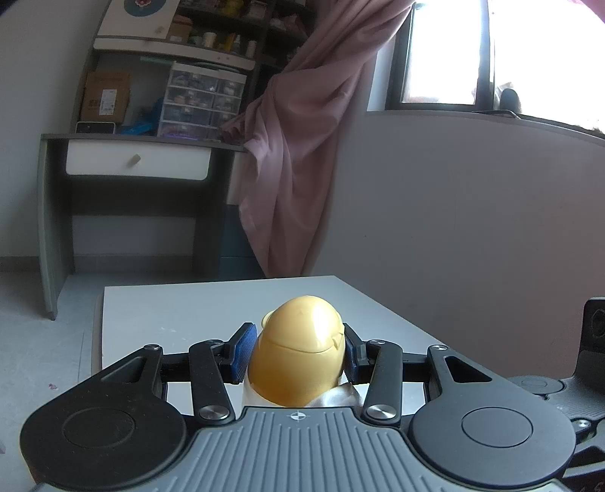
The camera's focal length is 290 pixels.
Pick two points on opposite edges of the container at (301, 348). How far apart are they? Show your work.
Real size ≈ 3.8 cm
Edges: (258, 338), (344, 365)
Apparent size = sqrt((344 - 258)^2 + (365 - 338)^2) = 90 px
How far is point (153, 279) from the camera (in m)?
1.352
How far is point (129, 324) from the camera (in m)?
0.271
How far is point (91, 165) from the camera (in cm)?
74.0
